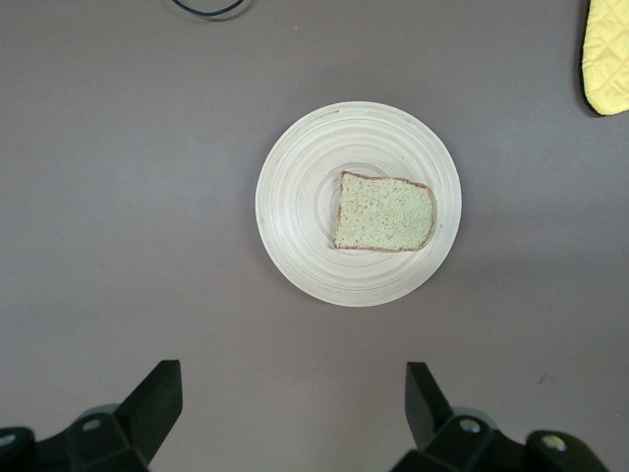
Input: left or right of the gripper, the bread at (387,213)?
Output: right
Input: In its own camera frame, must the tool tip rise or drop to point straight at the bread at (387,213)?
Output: up
